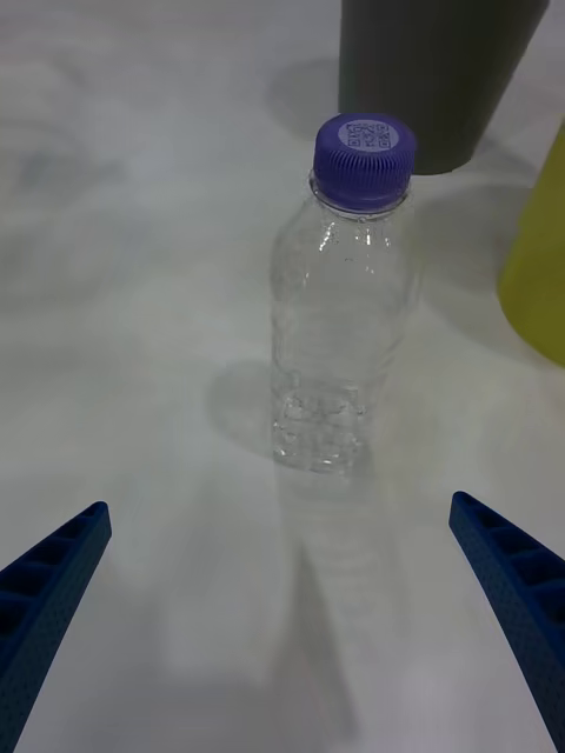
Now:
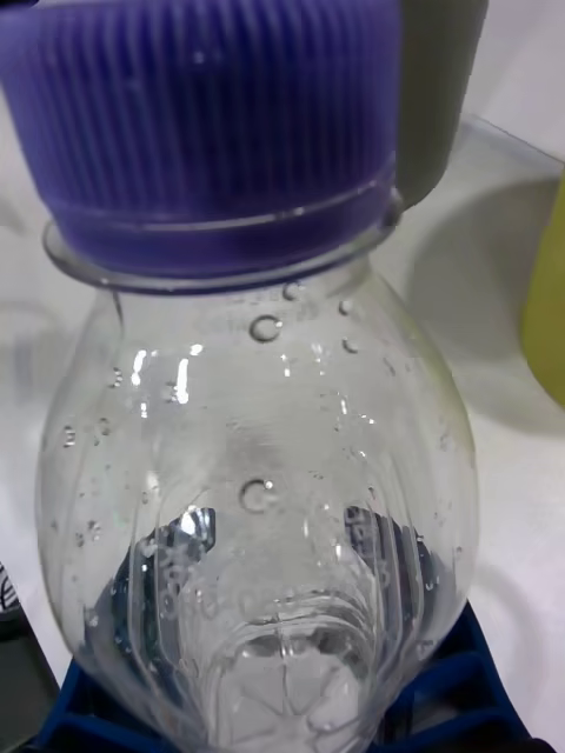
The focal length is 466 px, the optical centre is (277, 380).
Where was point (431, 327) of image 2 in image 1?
[425, 249]
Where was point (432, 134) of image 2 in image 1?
[473, 97]
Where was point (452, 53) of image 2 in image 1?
[513, 18]
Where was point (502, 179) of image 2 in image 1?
[510, 180]
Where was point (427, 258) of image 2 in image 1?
[436, 207]
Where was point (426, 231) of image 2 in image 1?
[440, 191]
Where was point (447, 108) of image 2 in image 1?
[491, 82]
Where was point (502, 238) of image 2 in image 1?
[500, 213]
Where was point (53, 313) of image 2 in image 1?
[84, 144]
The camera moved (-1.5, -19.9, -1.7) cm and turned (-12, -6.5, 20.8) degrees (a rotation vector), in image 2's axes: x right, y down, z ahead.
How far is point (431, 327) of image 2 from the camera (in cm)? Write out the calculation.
In image 1: (425, 249)
Lens distortion: small
Without the rotation = (425, 249) rotated by (12, 6.5, -20.8) degrees = (418, 66)
Parallax in y = 66 - 327 = -261 px
Pixels from centre = 66 - 380 = -314 px
Depth = (focal length * move down - pixels from centre * move ahead) / parallax = (466 * (-19.9) - (-314) * (-1.7)) / (-261) = (-9273.4 - 533.8) / (-261) = -9807.2 / (-261) = 37.6 cm
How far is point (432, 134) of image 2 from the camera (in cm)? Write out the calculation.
In image 1: (473, 97)
Lens distortion: small
Without the rotation = (473, 97) rotated by (12, 6.5, -20.8) degrees = (418, -157)
Parallax in y = -157 - 134 = -291 px
Pixels from centre = -157 - 380 = -537 px
Depth = (focal length * move down - pixels from centre * move ahead) / parallax = (466 * (-19.9) - (-537) * (-1.7)) / (-291) = (-9273.4 - 912.9) / (-291) = -10186.3 / (-291) = 35.0 cm
